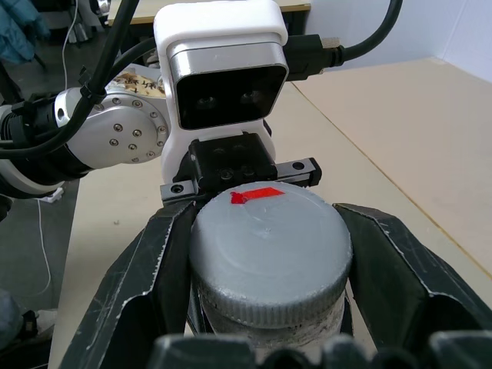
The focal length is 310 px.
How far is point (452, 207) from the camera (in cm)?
36.9
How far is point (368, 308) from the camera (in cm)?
7.7
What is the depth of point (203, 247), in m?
0.08
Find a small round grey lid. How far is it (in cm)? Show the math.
Location: (270, 257)
Endpoints: (190, 255), (351, 255)
Apparent span = 351 - 190 = 161 px
True span ≈ 4.3 cm
Distance = focal length × true span / apparent span = 310 × 4.3 / 161 = 8.3 cm
